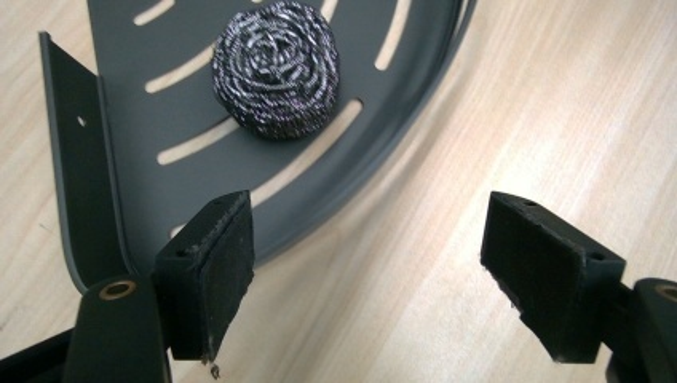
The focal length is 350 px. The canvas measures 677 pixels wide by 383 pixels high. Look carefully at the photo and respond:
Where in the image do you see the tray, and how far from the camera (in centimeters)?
[126,102], 18.2 centimeters

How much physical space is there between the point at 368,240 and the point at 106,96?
6.18 inches

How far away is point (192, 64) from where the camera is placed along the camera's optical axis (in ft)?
0.613

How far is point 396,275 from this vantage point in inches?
6.70

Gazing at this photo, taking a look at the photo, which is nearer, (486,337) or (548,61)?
(486,337)

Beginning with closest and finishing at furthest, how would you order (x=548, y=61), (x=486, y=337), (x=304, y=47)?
1. (x=304, y=47)
2. (x=486, y=337)
3. (x=548, y=61)

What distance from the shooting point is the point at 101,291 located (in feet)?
0.213

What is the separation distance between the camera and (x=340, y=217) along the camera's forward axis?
0.571 feet

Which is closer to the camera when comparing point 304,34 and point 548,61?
point 304,34

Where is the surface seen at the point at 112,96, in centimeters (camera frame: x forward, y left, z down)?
(18.2, 12.0, -5.1)

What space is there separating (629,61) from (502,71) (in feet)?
0.241

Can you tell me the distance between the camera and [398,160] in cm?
18.0

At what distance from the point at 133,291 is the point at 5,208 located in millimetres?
167

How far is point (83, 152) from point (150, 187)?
0.104ft

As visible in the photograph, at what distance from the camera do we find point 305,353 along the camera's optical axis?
163mm

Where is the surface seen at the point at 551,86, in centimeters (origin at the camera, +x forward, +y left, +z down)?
(19.0, -11.7, -5.8)

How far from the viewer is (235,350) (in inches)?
6.39

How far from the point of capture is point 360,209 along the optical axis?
17.5cm

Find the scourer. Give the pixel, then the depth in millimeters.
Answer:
[275, 71], 141 millimeters
